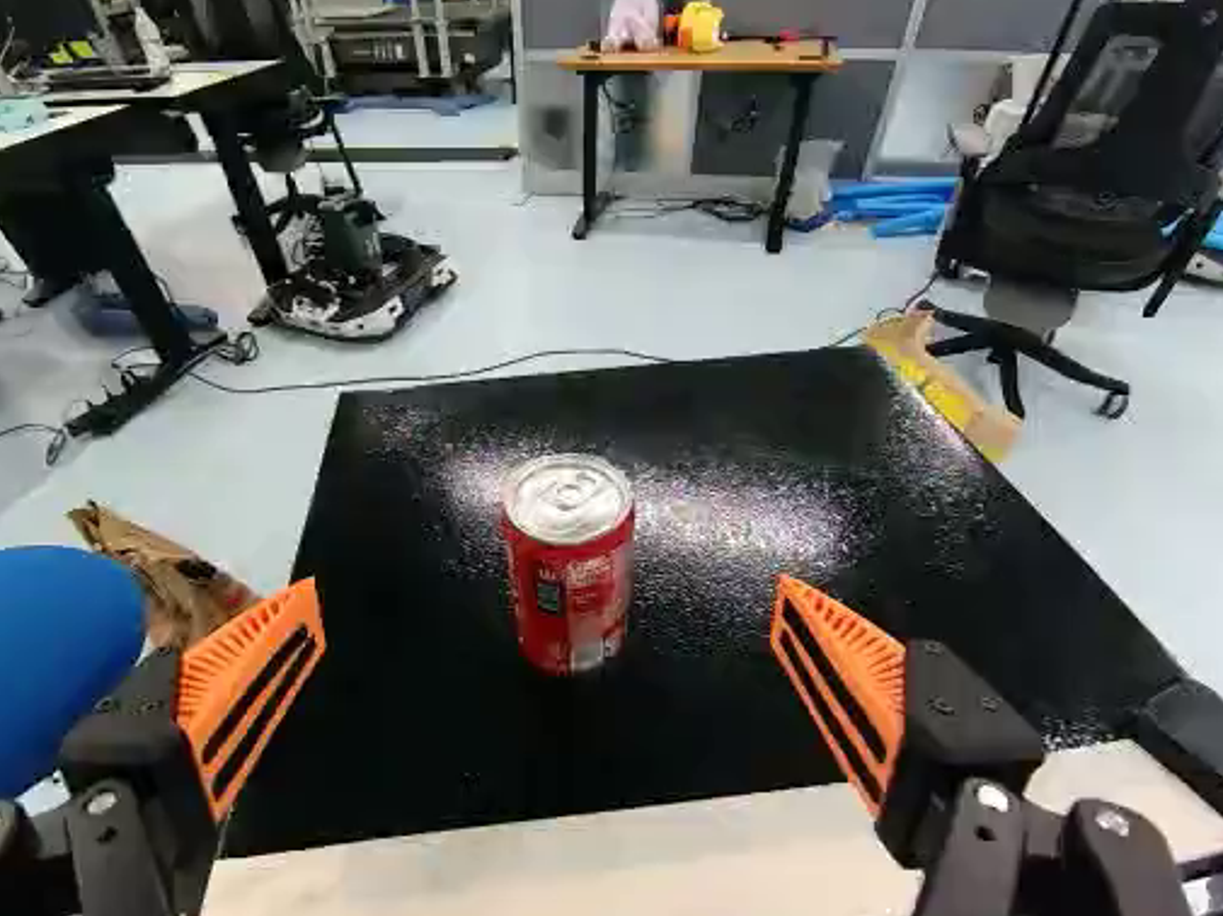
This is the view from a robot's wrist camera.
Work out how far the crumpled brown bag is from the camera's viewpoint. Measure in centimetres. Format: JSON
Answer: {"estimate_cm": 99.8}
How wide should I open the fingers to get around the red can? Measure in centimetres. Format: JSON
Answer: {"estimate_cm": 5.4}
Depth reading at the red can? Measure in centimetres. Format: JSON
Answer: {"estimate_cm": 24.3}
